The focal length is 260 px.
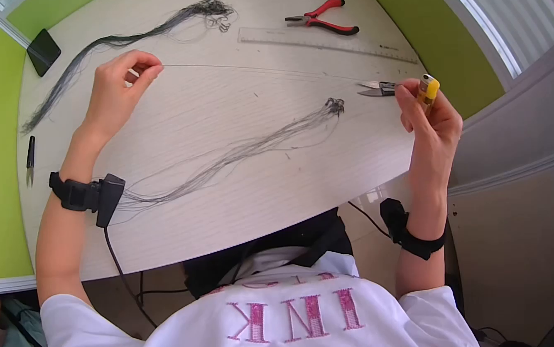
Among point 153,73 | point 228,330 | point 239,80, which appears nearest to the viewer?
point 228,330

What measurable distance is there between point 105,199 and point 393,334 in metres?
0.355

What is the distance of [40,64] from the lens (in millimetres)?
346

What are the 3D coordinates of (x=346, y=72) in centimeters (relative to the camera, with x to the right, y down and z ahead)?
(10.8, -14.7, 35.3)

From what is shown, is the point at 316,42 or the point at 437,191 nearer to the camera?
the point at 437,191

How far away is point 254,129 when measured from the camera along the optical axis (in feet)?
1.106

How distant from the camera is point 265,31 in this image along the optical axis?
1.182 feet

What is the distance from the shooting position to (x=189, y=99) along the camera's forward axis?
339mm

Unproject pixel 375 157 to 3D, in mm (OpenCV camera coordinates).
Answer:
(138, -19, 339)

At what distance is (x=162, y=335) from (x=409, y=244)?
1.016ft

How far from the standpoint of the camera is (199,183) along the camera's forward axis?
1.069 ft

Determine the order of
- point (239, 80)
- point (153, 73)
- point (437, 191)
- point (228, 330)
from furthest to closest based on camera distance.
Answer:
point (239, 80) > point (153, 73) > point (437, 191) > point (228, 330)

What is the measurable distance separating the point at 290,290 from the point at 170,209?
185 millimetres

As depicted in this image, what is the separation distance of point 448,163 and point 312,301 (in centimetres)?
19.3

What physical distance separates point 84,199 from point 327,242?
433mm

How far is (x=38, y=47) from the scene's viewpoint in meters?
0.350

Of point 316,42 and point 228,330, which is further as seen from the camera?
point 316,42

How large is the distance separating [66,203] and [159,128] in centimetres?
16.9

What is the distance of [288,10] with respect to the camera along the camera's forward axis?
0.368 meters

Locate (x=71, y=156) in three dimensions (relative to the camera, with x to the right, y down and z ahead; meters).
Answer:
(-0.236, -0.012, 0.225)

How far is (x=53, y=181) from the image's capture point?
0.228 metres

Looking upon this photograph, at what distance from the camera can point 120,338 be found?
187 millimetres

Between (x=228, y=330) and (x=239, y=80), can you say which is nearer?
(x=228, y=330)
